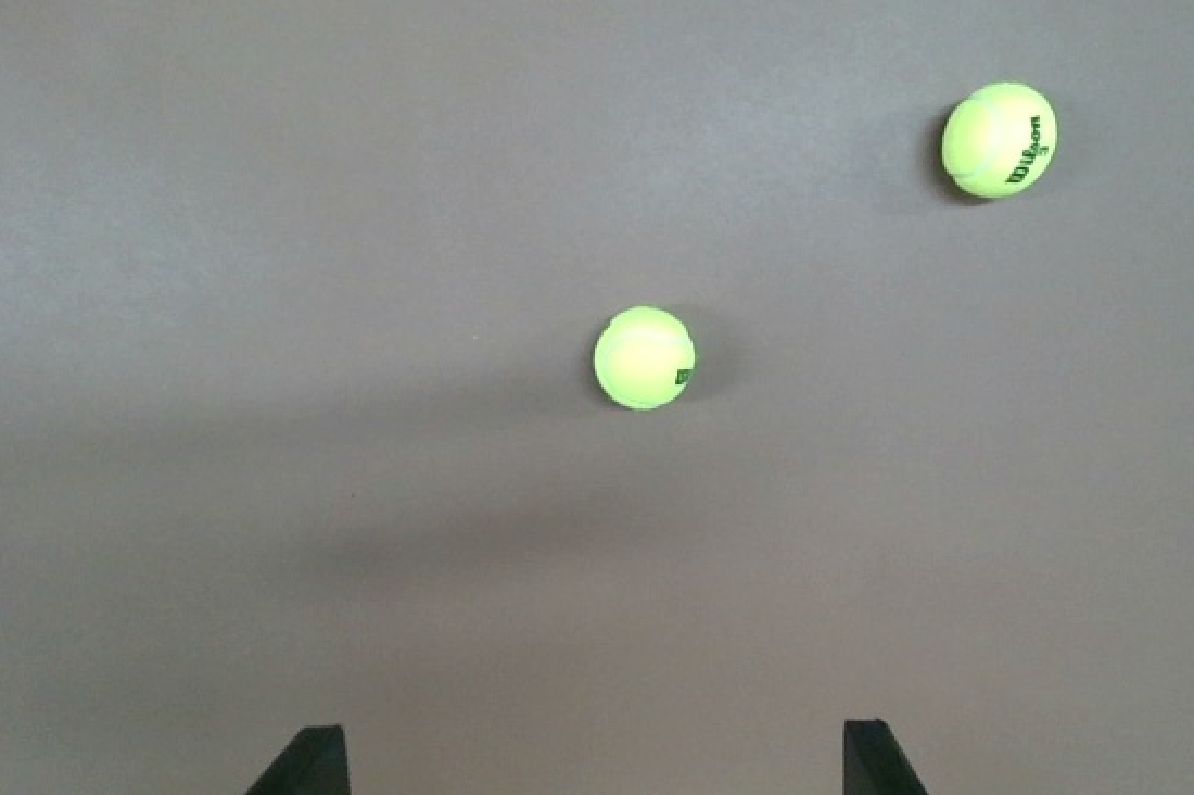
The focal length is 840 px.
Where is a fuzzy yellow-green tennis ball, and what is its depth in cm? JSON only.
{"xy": [1001, 133], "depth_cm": 51.3}
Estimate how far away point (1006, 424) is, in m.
0.606
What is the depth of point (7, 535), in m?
0.637
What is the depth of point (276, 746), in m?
0.671
